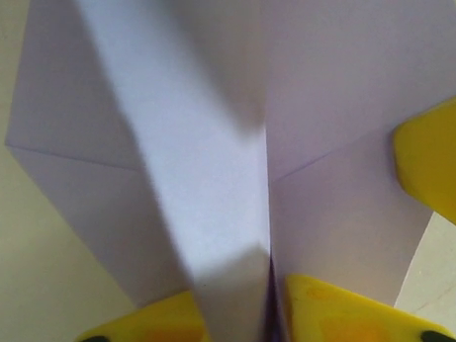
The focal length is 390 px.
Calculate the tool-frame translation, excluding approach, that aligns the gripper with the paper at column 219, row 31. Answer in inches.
0.4 in left, then 2.3 in up
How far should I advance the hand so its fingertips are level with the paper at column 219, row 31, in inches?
0.6 in
